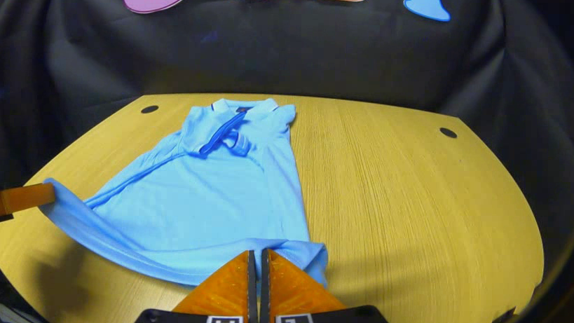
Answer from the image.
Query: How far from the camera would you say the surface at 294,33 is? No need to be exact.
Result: 50 centimetres
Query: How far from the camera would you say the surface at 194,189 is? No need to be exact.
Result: 29 centimetres
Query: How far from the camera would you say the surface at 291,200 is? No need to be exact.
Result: 27 centimetres
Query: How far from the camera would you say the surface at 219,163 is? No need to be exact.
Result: 34 centimetres
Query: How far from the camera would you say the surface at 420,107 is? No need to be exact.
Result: 61 centimetres
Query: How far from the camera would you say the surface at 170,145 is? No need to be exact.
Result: 36 centimetres
